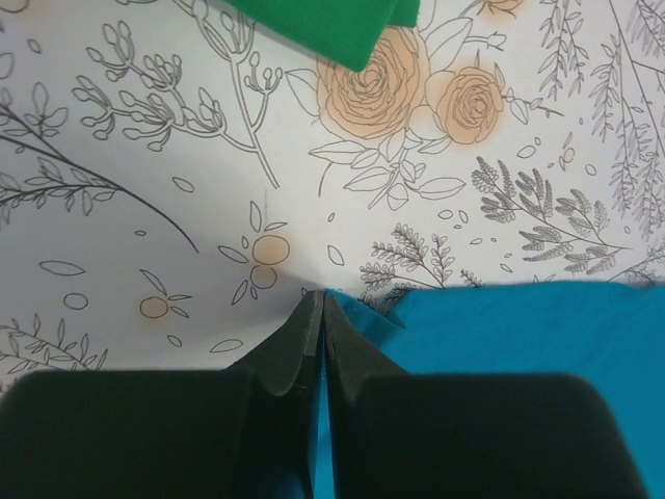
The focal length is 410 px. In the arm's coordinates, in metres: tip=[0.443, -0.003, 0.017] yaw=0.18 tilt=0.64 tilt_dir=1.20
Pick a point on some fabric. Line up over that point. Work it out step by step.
Fabric: pixel (343, 30)
Where the gripper would land: (318, 299)
Gap right in the image ~ 0.002 m
Gap up in the image ~ 0.087 m
Image right, in the arm's axes = (cos(yaw), sin(yaw)) = (cos(0.18), sin(0.18)) = (0.984, 0.179)
Image up, in the arm's axes = (-sin(yaw), cos(yaw)) = (-0.179, 0.984)
Move = gap right * image right + gap up * image up = 0.002 * (0.984, 0.179) + 0.087 * (-0.179, 0.984) = (-0.014, 0.086) m
New position = tip + move = (0.443, -0.003) + (-0.014, 0.086) = (0.429, 0.083) m
Distance to move = sqrt((-0.014)**2 + 0.086**2) = 0.087 m
Lined up to begin with (within 0.02 m)? 0.087 >= 0.02, so no
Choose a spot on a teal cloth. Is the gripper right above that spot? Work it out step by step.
Teal cloth: pixel (599, 333)
Where the gripper would land: (318, 299)
Gap right in the image ~ 0.159 m
Gap up in the image ~ -0.044 m
Image right, in the arm's axes = (cos(yaw), sin(yaw)) = (cos(0.18), sin(0.18)) = (0.984, 0.179)
Image up, in the arm's axes = (-sin(yaw), cos(yaw)) = (-0.179, 0.984)
Move = gap right * image right + gap up * image up = 0.159 * (0.984, 0.179) + (-0.044) * (-0.179, 0.984) = (0.164, -0.015) m
New position = tip + move = (0.443, -0.003) + (0.164, -0.015) = (0.607, -0.018) m
Distance to move = sqrt(0.164**2 + (-0.015)**2) = 0.165 m
Lined up (within 0.02 m)? 0.165 >= 0.02, so no
